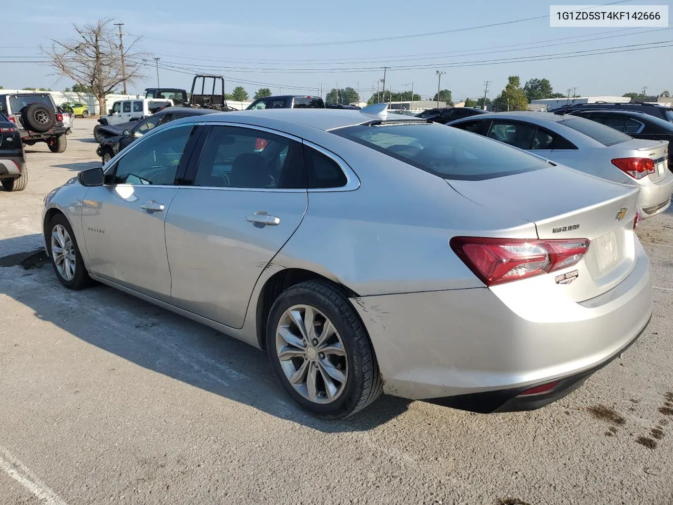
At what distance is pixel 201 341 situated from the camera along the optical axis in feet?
13.1

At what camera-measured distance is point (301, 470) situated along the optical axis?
2.59m

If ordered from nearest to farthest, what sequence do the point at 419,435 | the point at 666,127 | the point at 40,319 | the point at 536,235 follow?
the point at 536,235 → the point at 419,435 → the point at 40,319 → the point at 666,127

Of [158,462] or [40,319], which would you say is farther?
[40,319]

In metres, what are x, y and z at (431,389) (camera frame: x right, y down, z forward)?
(0.43, 0.62, 2.55)

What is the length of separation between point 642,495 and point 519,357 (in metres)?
0.81

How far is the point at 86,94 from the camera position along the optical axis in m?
69.2

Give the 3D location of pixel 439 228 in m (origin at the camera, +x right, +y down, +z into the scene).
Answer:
(0.45, -0.11, 2.44)

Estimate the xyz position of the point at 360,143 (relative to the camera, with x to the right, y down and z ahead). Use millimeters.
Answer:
(130, -588, 3043)

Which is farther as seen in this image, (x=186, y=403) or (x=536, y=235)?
(x=186, y=403)

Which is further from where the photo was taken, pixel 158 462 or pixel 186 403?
pixel 186 403

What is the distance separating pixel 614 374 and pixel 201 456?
8.15 ft

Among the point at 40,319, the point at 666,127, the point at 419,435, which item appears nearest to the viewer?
the point at 419,435

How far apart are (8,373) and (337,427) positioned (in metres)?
2.16

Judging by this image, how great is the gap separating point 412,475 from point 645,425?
1.31 metres

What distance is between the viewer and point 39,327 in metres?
4.25

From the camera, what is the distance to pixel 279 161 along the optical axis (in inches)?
127

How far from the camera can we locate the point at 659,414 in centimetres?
299

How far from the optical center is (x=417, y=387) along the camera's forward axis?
2.58 m

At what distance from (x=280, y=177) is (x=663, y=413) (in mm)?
2441

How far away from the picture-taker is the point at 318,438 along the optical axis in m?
2.84

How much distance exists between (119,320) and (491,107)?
79174mm

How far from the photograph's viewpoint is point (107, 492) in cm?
246
